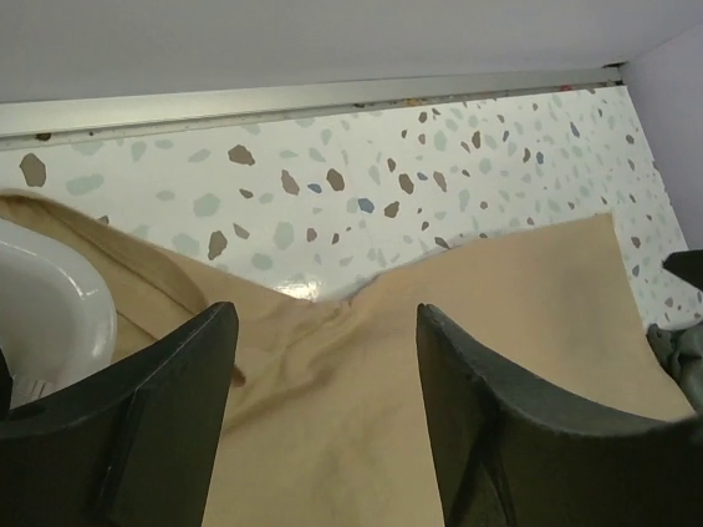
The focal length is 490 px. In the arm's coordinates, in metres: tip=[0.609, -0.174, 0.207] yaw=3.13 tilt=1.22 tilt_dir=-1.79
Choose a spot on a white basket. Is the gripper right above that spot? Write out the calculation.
White basket: pixel (46, 302)
Spot straight below the gripper: (192, 353)
Offset right in the picture ≈ -0.078 m
Offset up in the picture ≈ 0.010 m
Picture right, in the arm's axes = (cos(yaw), sin(yaw)) = (cos(3.13), sin(3.13)) = (-1.000, 0.012)
Picture up, in the arm's axes = (-sin(yaw), cos(yaw)) = (-0.012, -1.000)
Move = offset right × picture right + offset up × picture up = -0.078 × (-1.000, 0.012) + 0.010 × (-0.012, -1.000) = (0.078, -0.011) m
Target = tip + move = (0.609, -0.174) + (0.078, -0.011) = (0.687, -0.185) m
Distance to move = √(0.078² + (-0.011)²) = 0.079 m
Lined up (within 0.02 m)? 0.079 ≥ 0.02, so no
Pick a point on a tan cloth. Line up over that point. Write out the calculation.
Tan cloth: pixel (325, 445)
Spot straight below the gripper: (192, 353)
Offset right in the picture ≈ 0.095 m
Offset up in the picture ≈ -0.057 m
Picture right, in the arm's axes = (cos(yaw), sin(yaw)) = (cos(3.13), sin(3.13)) = (-1.000, 0.012)
Picture up, in the arm's axes = (-sin(yaw), cos(yaw)) = (-0.012, -1.000)
Move = offset right × picture right + offset up × picture up = 0.095 × (-1.000, 0.012) + (-0.057) × (-0.012, -1.000) = (-0.094, 0.058) m
Target = tip + move = (0.609, -0.174) + (-0.094, 0.058) = (0.515, -0.116) m
Distance to move = √((-0.094)² + 0.058²) = 0.110 m
Lined up to begin with (within 0.02 m)? 0.110 ≥ 0.02, so no
